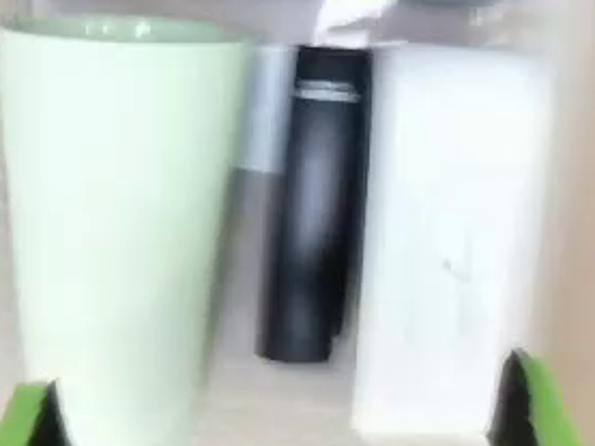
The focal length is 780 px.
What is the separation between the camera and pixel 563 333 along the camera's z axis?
32.2cm

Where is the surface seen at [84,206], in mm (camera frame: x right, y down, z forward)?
(-67, -5, 239)

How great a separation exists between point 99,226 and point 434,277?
0.107 m

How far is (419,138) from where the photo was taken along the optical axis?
0.230 meters

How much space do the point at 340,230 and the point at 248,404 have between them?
0.340 feet

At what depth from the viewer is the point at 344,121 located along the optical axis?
10.60 inches

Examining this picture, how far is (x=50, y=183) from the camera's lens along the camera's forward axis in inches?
9.36

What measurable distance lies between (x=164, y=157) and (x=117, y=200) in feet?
0.066

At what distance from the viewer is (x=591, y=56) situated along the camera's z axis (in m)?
0.292

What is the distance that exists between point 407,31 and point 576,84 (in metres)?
0.072

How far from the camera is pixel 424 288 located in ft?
0.801

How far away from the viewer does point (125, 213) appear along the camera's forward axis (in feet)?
0.792

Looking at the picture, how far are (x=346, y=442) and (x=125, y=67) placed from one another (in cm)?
18.4

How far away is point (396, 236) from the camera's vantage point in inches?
9.41

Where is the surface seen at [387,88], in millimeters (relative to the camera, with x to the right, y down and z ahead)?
(27, -40, 231)

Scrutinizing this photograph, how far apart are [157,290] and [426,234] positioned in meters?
0.091

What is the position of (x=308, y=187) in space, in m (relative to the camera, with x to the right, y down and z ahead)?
(0.004, -0.013, 0.278)

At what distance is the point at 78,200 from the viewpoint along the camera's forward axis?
23.8 centimetres
